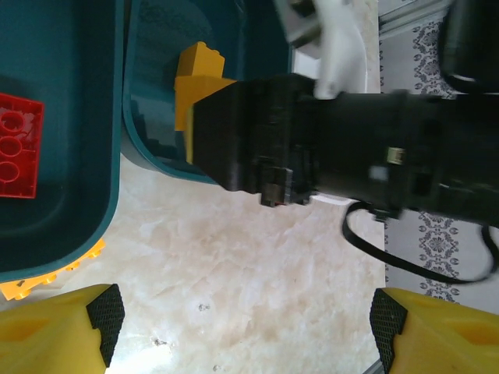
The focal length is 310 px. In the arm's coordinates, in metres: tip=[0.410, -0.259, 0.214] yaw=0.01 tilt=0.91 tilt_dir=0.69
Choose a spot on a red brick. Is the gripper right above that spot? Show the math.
Red brick: pixel (18, 145)
Going straight down, the gripper lands at: (67, 245)
Gap right in the image ~ -0.037 m
Gap up in the image ~ 0.068 m
Image right, in the arm's axes = (cos(yaw), sin(yaw)) = (cos(0.01), sin(0.01)) = (1.000, 0.010)
Image up, in the arm's axes = (-sin(yaw), cos(yaw)) = (-0.010, 1.000)
Move = gap right * image right + gap up * image up = -0.037 * (1.000, 0.010) + 0.068 * (-0.010, 1.000) = (-0.038, 0.068) m
New position = tip + move = (0.410, -0.259) + (-0.038, 0.068) = (0.372, -0.191) m
Length of the move = sqrt((-0.038)**2 + 0.068**2) = 0.078 m
Lined up (within 0.02 m)? 0.078 >= 0.02, so no
